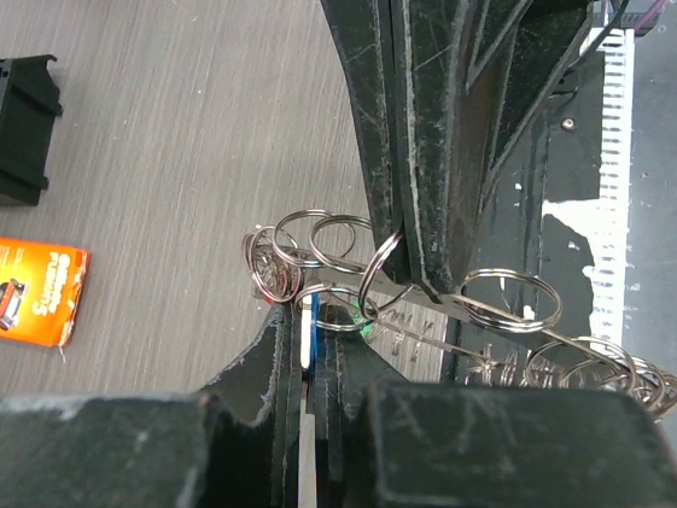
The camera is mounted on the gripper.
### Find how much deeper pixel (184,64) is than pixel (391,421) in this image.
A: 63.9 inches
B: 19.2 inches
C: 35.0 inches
B: 19.2 inches

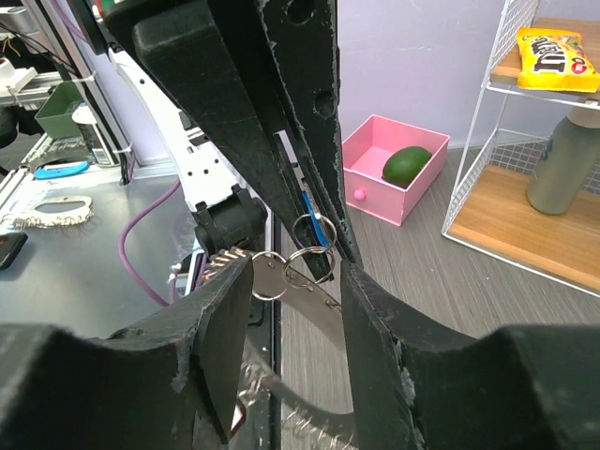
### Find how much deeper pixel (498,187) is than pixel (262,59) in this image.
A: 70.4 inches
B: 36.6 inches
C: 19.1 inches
C: 19.1 inches

